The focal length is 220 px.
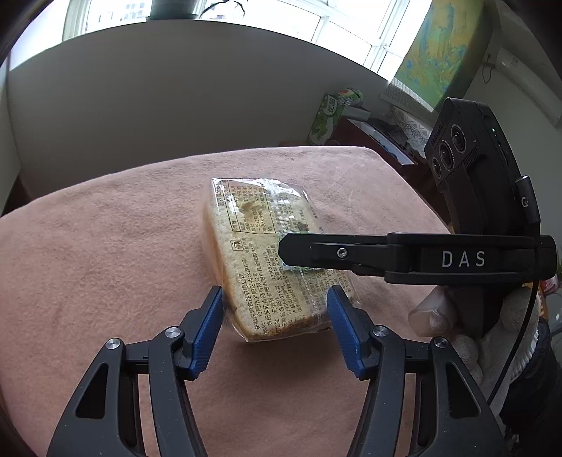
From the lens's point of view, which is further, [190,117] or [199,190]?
[190,117]

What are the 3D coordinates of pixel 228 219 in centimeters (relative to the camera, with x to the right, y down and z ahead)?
(-2.8, -0.8, 12.4)

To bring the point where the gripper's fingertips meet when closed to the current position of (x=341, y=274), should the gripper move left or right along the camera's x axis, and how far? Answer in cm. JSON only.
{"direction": "right", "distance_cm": 4.0}

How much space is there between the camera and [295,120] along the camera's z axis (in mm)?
763

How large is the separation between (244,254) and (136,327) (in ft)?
0.282

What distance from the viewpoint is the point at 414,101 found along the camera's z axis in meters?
0.987

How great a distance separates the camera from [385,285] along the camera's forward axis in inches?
7.21

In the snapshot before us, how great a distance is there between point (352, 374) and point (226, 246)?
0.123 m

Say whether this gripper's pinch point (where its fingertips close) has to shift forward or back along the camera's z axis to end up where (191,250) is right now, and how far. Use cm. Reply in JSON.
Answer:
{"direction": "forward", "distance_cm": 2.3}

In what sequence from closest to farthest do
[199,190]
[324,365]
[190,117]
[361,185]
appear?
[324,365], [199,190], [361,185], [190,117]

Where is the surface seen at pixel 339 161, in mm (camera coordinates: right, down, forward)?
(95, -110, 310)

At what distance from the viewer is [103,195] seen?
0.507 feet

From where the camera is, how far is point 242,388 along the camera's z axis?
0.104 m

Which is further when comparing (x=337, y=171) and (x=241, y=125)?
(x=241, y=125)

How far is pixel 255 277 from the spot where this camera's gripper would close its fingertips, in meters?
0.026

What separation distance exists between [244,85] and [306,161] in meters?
0.468

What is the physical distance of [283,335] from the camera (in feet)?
0.337

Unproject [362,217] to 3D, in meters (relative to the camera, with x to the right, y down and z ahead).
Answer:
(0.099, -0.019, 0.237)

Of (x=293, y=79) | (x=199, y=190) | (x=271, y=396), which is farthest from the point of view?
(x=293, y=79)

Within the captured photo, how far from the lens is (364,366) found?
6.1cm

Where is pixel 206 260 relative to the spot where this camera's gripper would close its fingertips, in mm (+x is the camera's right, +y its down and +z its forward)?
(-52, -15, 21)

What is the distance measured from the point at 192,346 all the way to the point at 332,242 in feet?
0.247

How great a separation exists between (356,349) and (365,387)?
0.090 metres

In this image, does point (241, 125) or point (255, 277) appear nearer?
point (255, 277)

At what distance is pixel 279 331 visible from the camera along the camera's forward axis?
10.1 cm

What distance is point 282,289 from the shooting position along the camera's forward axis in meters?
0.112

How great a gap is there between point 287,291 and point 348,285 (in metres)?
0.040
